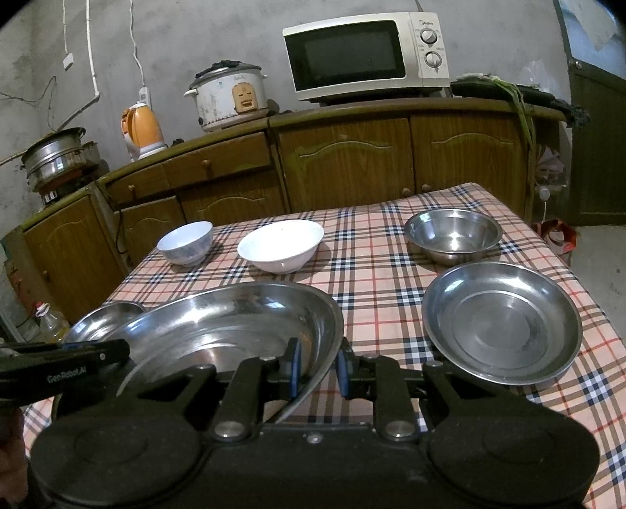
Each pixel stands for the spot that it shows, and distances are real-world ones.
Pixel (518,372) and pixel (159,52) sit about 174.5 cm from each other.
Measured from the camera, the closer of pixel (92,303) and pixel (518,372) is pixel (518,372).
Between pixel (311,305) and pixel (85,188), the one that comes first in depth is pixel (311,305).
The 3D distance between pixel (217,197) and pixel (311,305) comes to 81.9 cm.
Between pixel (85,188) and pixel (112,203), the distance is 14.3 cm.
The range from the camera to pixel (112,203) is 96.3 cm.
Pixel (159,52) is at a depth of 98.8 cm.
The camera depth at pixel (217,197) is 89.0 cm.
